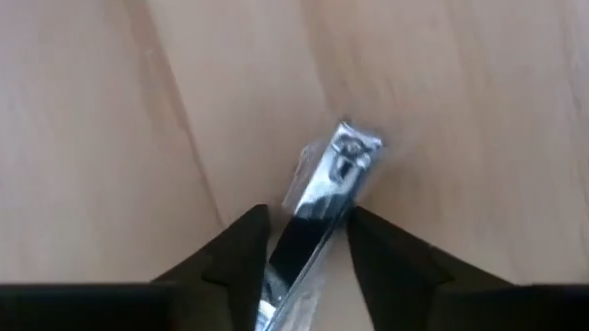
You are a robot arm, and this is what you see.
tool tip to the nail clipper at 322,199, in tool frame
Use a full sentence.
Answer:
Getting the fingertips onto the nail clipper at 322,199 requires moving 0.3 centimeters to the right, 1.2 centimeters up and 0.7 centimeters back.
